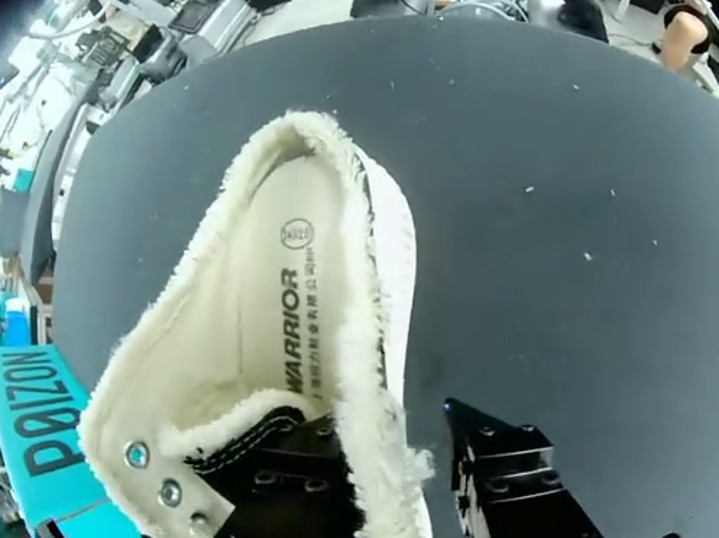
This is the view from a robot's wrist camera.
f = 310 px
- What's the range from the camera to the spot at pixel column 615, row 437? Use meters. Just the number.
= 0.089
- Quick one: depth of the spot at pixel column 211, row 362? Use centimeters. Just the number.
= 9.9
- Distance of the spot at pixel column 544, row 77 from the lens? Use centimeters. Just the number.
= 12.3
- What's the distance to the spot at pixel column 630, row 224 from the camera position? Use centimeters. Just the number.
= 10.1
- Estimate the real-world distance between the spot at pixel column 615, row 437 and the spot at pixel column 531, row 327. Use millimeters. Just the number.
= 75
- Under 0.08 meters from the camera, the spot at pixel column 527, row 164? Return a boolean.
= False
